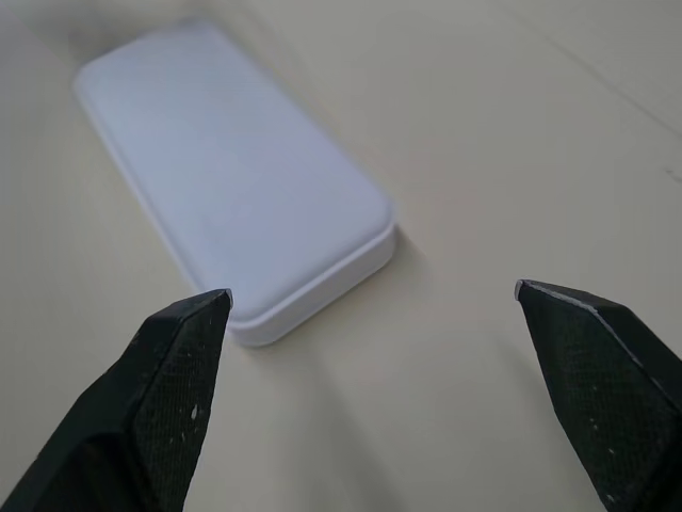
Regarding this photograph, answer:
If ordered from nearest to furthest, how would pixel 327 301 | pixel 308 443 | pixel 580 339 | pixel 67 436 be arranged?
pixel 67 436
pixel 580 339
pixel 308 443
pixel 327 301

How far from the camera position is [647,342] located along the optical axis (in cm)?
6.6

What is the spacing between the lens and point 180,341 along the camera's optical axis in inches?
2.80

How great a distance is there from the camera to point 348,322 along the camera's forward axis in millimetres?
171

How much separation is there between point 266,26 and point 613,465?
30.1 centimetres

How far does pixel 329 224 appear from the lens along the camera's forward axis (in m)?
0.17

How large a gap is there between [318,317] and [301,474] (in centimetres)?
5.8

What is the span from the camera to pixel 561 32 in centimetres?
26.2

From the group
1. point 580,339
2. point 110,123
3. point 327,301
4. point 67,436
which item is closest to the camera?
point 67,436

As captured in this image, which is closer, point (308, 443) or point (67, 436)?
point (67, 436)

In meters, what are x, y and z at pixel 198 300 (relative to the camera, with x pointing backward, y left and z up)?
(-0.090, 0.030, -0.009)

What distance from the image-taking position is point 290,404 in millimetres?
156

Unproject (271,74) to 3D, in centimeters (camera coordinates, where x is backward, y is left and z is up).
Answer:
(-25.6, 4.0, 11.2)

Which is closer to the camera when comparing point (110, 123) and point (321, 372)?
point (321, 372)

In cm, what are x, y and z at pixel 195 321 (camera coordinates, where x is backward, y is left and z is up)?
(-7.8, 2.7, -1.2)

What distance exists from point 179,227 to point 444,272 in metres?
0.11

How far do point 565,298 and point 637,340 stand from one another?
0.02 m

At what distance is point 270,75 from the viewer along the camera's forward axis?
0.26 meters

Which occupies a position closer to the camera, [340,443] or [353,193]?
[340,443]

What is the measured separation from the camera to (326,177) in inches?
7.17

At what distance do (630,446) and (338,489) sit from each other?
101mm

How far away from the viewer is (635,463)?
6.2 centimetres

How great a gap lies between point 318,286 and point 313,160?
60 mm
